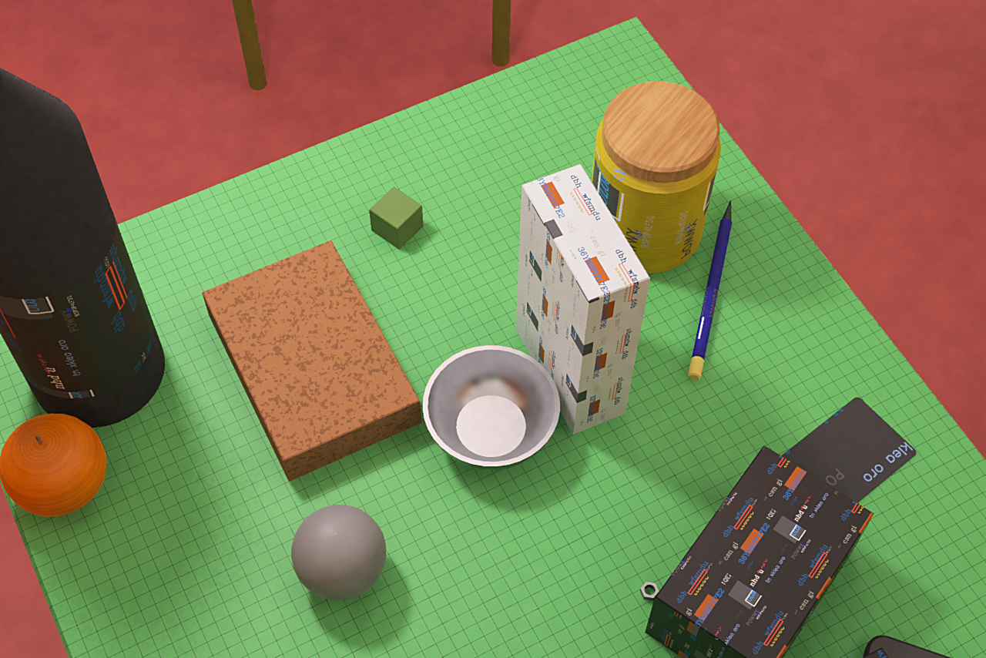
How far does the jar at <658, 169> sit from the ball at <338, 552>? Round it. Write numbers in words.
thirty-one centimetres
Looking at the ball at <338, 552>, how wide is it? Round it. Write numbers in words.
six centimetres
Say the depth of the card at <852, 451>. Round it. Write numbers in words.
ninety-three centimetres
